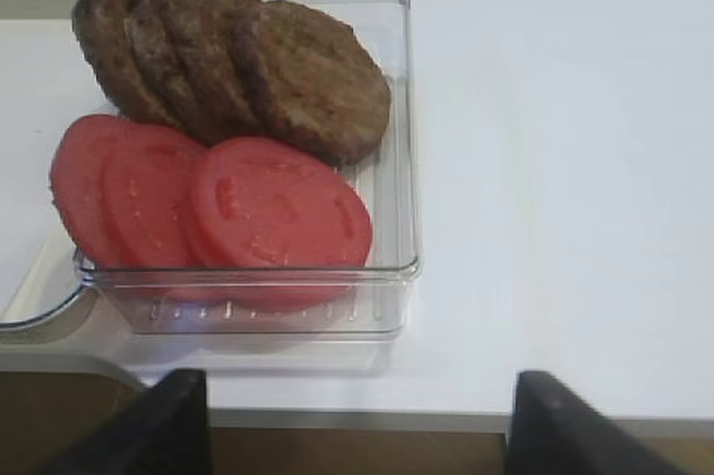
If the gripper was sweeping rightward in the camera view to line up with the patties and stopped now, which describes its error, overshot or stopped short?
overshot

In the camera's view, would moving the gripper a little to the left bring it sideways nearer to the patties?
yes

